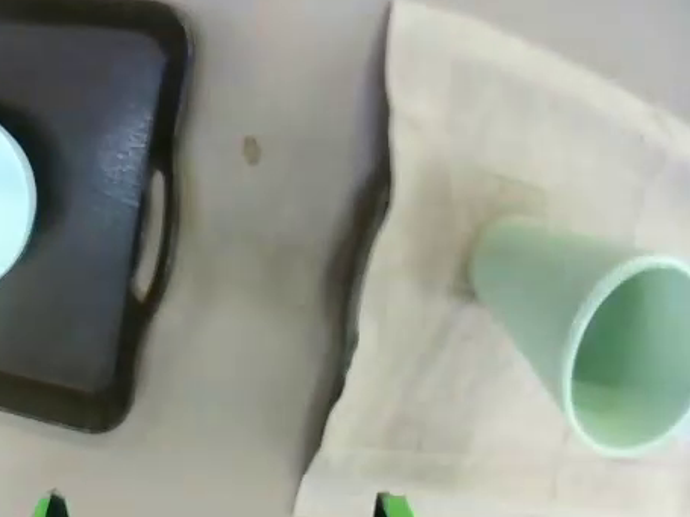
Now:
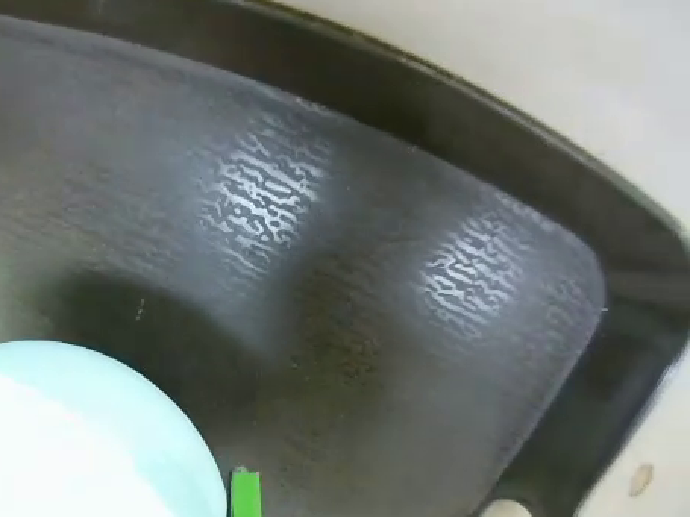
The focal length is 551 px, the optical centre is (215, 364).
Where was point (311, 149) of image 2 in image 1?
[21, 38]
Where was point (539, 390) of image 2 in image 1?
[151, 109]
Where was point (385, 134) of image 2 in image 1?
[47, 23]
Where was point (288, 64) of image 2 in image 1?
[2, 8]
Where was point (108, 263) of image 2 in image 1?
out of view
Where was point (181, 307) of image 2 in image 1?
out of view
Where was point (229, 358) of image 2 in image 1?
hidden
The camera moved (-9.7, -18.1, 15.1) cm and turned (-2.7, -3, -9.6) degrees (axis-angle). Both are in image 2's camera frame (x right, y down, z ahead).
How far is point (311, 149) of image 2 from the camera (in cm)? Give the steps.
In image 1: (21, 38)
Lens distortion: too large to triangulate
Estimated depth ≈ 13.8 cm
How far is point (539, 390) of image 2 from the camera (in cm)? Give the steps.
In image 1: (151, 109)
Lens distortion: too large to triangulate
Estimated depth ≈ 15.2 cm
